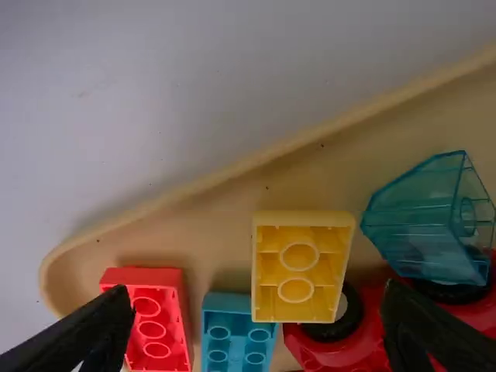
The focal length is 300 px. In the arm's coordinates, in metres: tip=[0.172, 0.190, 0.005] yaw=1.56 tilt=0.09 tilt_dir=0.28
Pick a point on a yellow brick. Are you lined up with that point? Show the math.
Yellow brick: at (302, 267)
Spot straight below the gripper: (255, 270)
Gap right in the picture ≈ 0.016 m
Gap up in the picture ≈ 0.000 m
Picture right, in the arm's axes = (cos(yaw), sin(yaw)) = (cos(1.56), sin(1.56)) = (0.011, 1.000)
Picture up, in the arm's axes = (-sin(yaw), cos(yaw)) = (-1.000, 0.011)
Move = gap right * picture right + gap up * picture up = 0.016 * (0.011, 1.000) + 0.000 * (-1.000, 0.011) = (0.000, 0.016) m
Goal = tip + move = (0.172, 0.190) + (0.000, 0.016) = (0.172, 0.206) m
Distance to move = sqrt(0.000^2 + 0.016^2) = 0.016 m
Lined up (within 0.02 m)? 0.016 < 0.02, so yes
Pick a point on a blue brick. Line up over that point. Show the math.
Blue brick: at (236, 334)
Spot straight below the gripper: (255, 270)
Gap right in the picture ≈ -0.008 m
Gap up in the picture ≈ -0.041 m
Picture right, in the arm's axes = (cos(yaw), sin(yaw)) = (cos(1.56), sin(1.56)) = (0.011, 1.000)
Picture up, in the arm's axes = (-sin(yaw), cos(yaw)) = (-1.000, 0.011)
Move = gap right * picture right + gap up * picture up = -0.008 * (0.011, 1.000) + (-0.041) * (-1.000, 0.011) = (0.041, -0.008) m
Goal = tip + move = (0.172, 0.190) + (0.041, -0.008) = (0.213, 0.182) m
Distance to move = sqrt(0.041^2 + (-0.008)^2) = 0.042 m
Lined up already (within 0.02 m)? 0.042 >= 0.02, so no
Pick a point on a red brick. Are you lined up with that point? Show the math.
Red brick: at (156, 318)
Spot straight below the gripper: (255, 270)
Gap right in the picture ≈ -0.045 m
Gap up in the picture ≈ -0.041 m
Picture right, in the arm's axes = (cos(yaw), sin(yaw)) = (cos(1.56), sin(1.56)) = (0.011, 1.000)
Picture up, in the arm's axes = (-sin(yaw), cos(yaw)) = (-1.000, 0.011)
Move = gap right * picture right + gap up * picture up = -0.045 * (0.011, 1.000) + (-0.041) * (-1.000, 0.011) = (0.041, -0.045) m
Goal = tip + move = (0.172, 0.190) + (0.041, -0.045) = (0.213, 0.145) m
Distance to move = sqrt(0.041^2 + (-0.045)^2) = 0.061 m
Lined up (within 0.02 m)? 0.061 >= 0.02, so no
